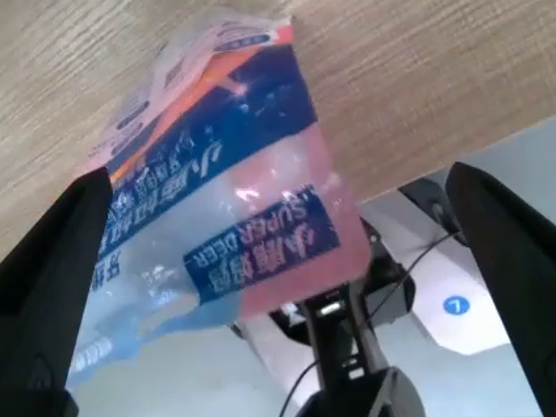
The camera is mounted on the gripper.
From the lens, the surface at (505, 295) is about 4 inches away.
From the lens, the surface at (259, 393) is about 56 inches away.
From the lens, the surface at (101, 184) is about 4 inches away.
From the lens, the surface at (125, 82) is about 10 inches away.
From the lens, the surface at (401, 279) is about 35 inches away.
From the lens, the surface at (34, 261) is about 3 inches away.
